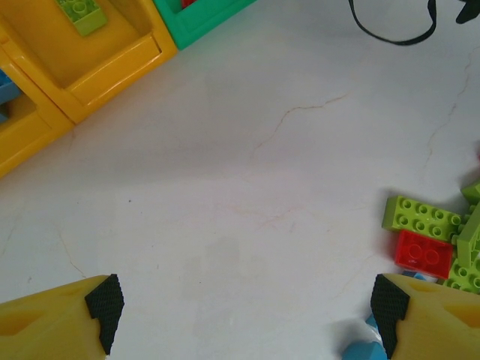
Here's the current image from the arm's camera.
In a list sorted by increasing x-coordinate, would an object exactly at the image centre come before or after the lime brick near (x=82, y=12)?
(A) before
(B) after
B

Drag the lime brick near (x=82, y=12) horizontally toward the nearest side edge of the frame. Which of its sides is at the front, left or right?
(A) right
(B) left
B

